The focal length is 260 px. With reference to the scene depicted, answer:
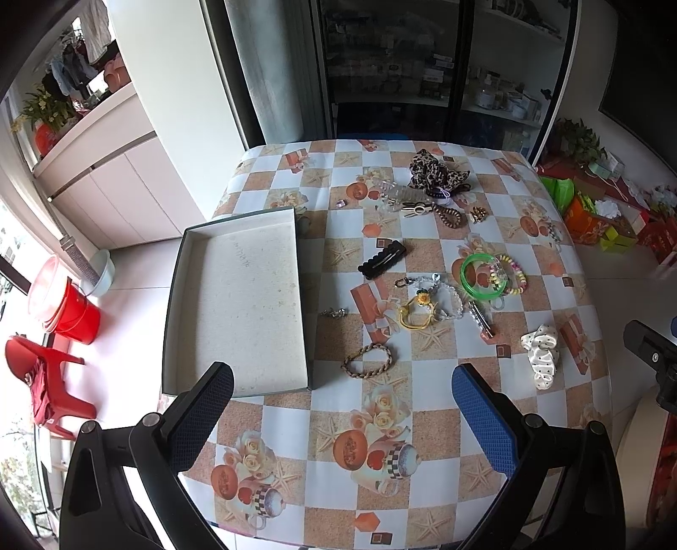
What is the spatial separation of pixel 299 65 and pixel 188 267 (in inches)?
20.32

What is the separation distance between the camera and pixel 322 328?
34.4cm

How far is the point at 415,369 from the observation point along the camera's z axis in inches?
12.17

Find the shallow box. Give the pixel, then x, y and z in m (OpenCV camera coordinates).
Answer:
[237,304], at (-0.152, 0.022, 0.361)

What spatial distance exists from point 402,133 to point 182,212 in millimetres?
984

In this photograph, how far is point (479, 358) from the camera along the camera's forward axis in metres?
0.30

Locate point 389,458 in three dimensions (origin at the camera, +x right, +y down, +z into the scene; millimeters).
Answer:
(56, 200, 259)

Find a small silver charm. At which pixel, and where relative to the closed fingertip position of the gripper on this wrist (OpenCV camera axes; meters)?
(334,313), offset (-0.009, -0.002, 0.220)

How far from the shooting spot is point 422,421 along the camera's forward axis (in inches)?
10.89

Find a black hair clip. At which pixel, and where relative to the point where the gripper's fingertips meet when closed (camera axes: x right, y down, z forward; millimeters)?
[382,257], offset (61, -81, 254)

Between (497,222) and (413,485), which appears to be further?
(497,222)

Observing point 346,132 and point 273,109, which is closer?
point 273,109

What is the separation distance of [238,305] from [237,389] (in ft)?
0.40

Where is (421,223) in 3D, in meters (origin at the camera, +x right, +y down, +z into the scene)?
(0.135, -0.112, 0.418)

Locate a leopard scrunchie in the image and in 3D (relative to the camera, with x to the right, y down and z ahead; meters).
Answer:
(436,169), at (0.175, -0.222, 0.424)

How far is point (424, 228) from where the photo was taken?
0.41m

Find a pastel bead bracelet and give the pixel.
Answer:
[517, 273]

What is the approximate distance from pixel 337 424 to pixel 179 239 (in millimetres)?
1305

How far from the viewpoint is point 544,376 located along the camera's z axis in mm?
242

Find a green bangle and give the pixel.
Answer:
(482, 276)

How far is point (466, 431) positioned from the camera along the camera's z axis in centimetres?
26.3

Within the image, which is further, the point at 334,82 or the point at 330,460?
the point at 334,82

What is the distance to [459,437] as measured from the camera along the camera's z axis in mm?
261
